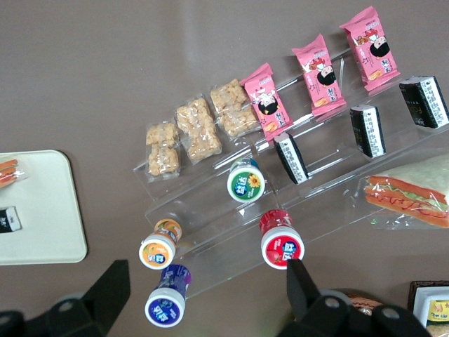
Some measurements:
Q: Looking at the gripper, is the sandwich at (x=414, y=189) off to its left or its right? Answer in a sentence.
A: To center on the sandwich at (x=414, y=189), the arm must translate right.
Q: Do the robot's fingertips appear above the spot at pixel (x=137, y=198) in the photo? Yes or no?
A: No.
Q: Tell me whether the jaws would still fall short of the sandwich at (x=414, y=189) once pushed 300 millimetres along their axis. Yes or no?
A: no
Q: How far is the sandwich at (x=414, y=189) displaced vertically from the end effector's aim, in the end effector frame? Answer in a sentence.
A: On the wrist cam picture, the sandwich at (x=414, y=189) is away from where the fingers aim, vertically, by 4 millimetres up.
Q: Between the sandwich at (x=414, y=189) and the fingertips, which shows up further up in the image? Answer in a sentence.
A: The sandwich at (x=414, y=189) is further up in the image.
